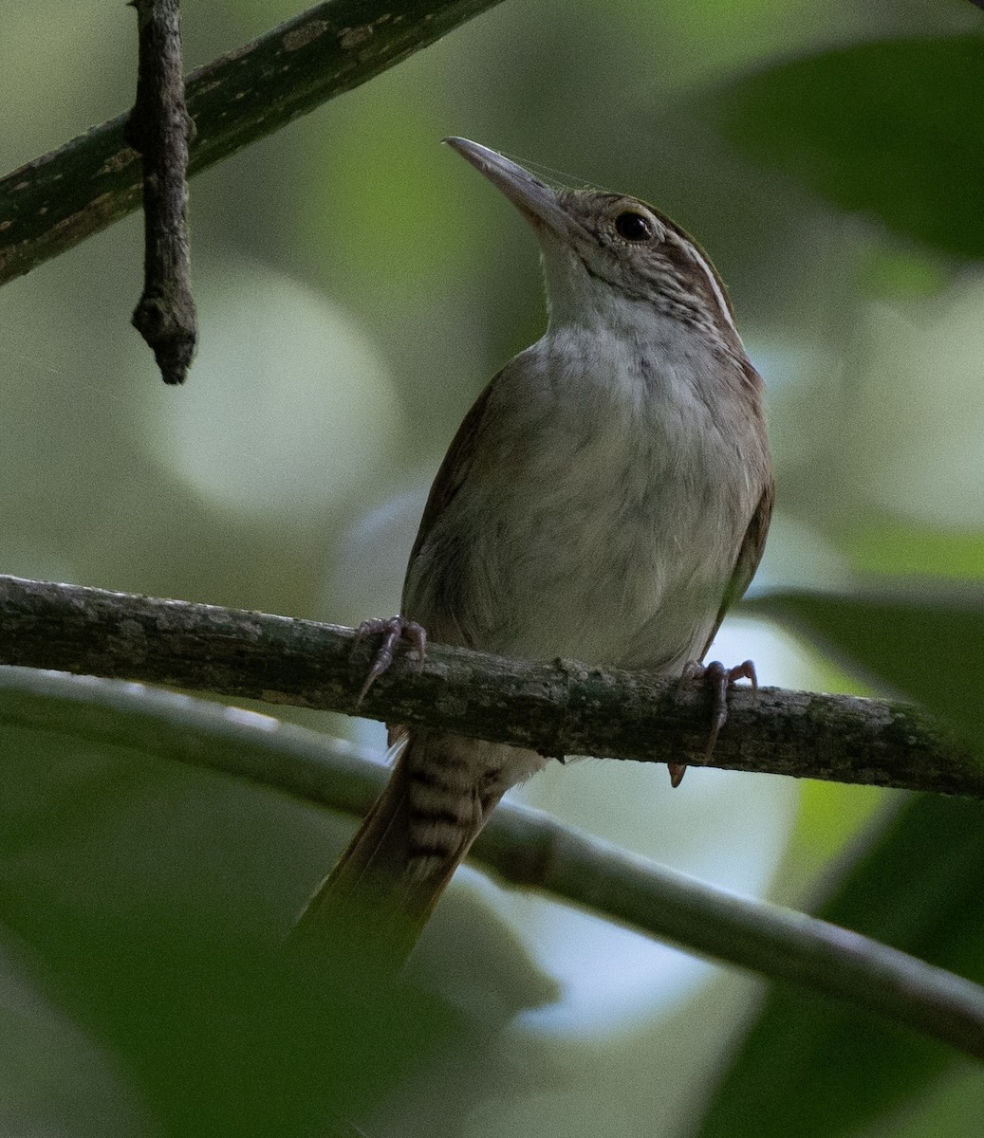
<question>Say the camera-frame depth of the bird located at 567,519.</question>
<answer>Approx. 25.8 cm.</answer>
